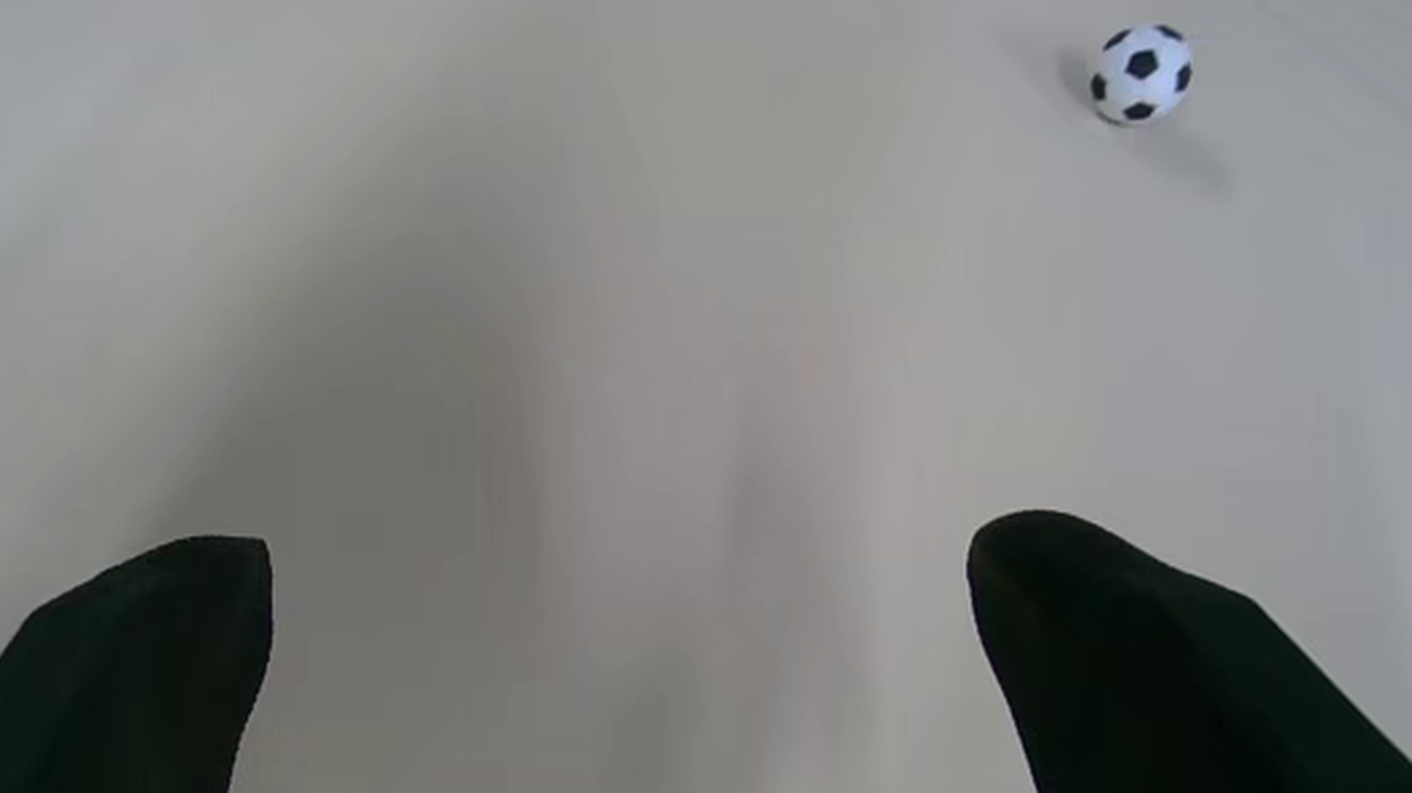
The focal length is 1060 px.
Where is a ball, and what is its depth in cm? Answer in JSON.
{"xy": [1143, 70], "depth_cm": 25.9}
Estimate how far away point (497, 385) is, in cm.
18.1
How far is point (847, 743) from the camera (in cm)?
15.6
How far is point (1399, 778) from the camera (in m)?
0.06
